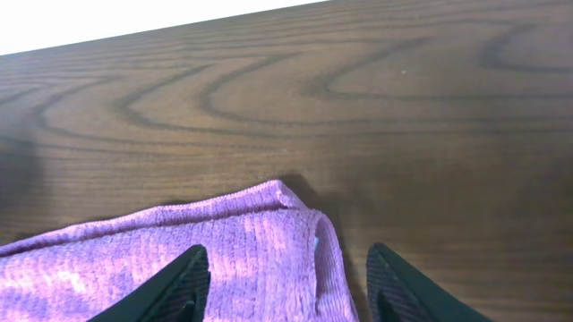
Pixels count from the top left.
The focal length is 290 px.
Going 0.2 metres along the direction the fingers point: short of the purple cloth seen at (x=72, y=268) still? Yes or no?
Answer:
no
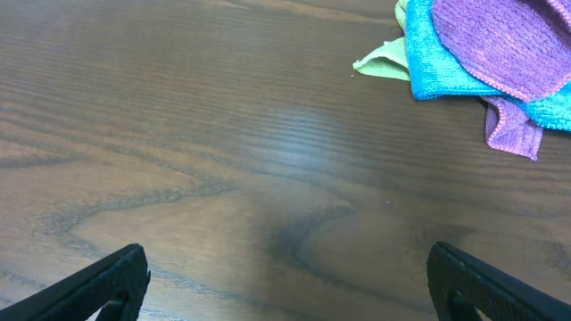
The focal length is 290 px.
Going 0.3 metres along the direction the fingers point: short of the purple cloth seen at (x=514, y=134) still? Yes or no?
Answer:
no
